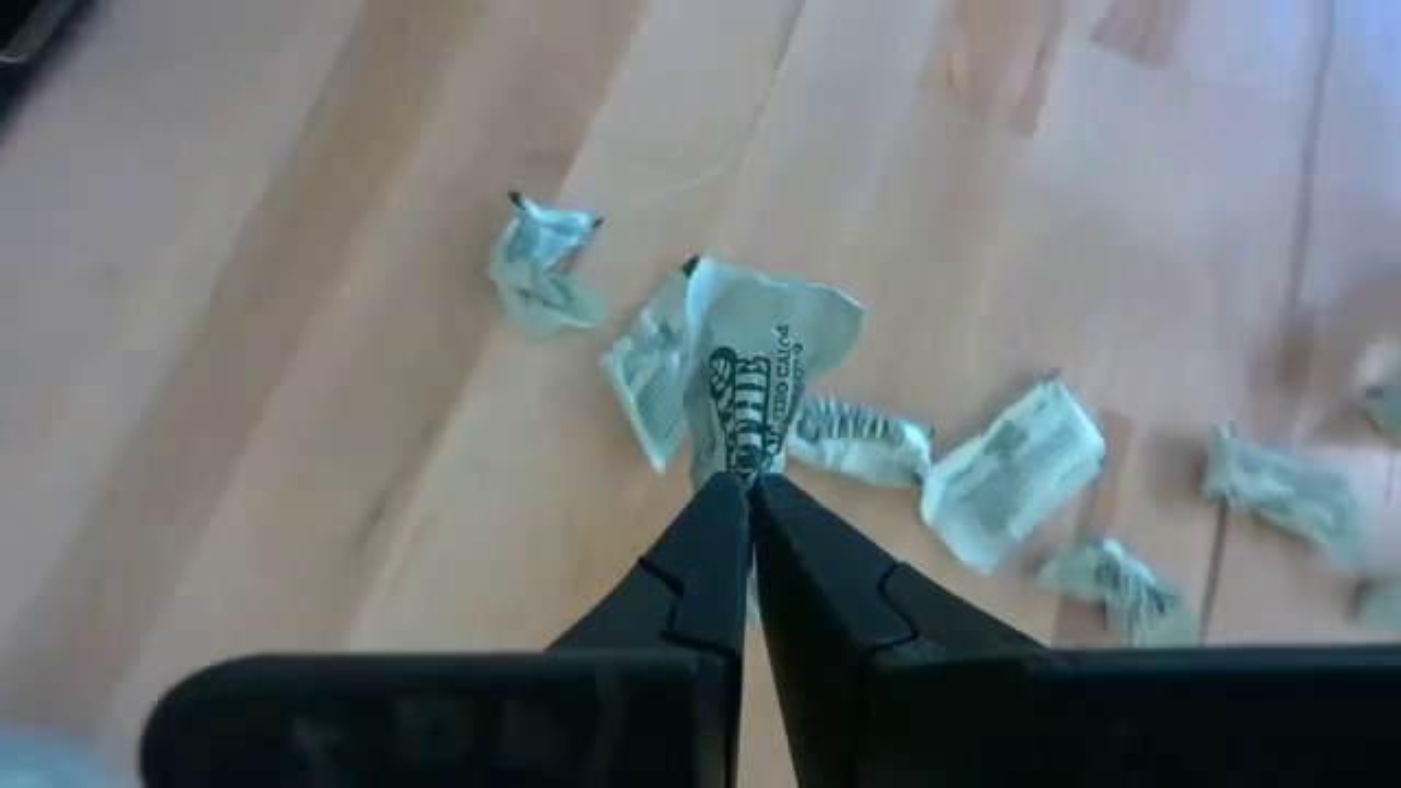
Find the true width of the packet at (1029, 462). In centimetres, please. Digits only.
2.9
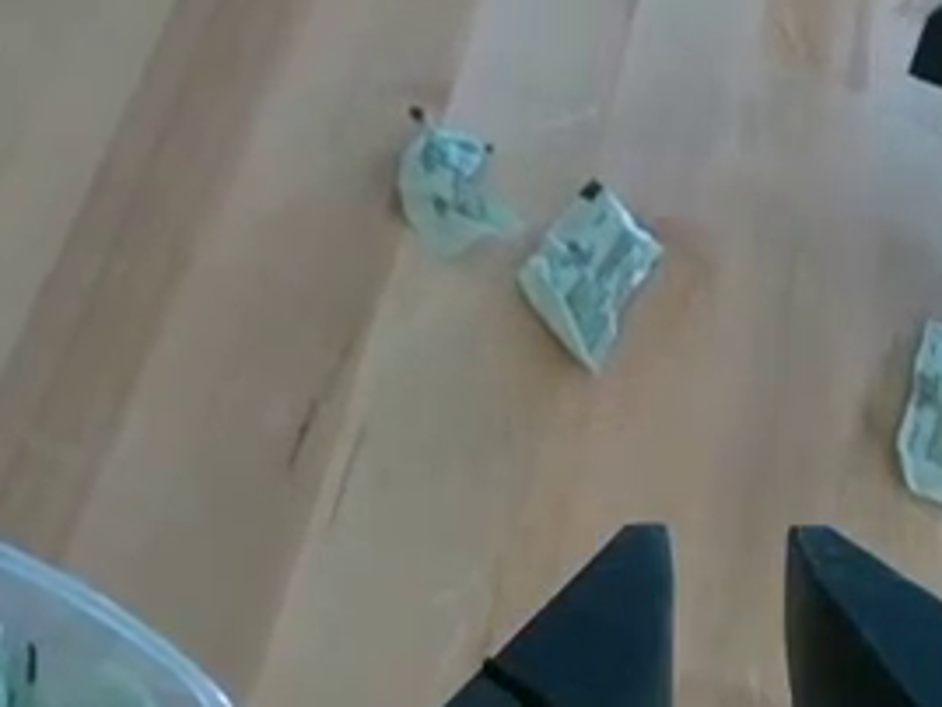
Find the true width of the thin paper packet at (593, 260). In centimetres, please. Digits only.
2.8
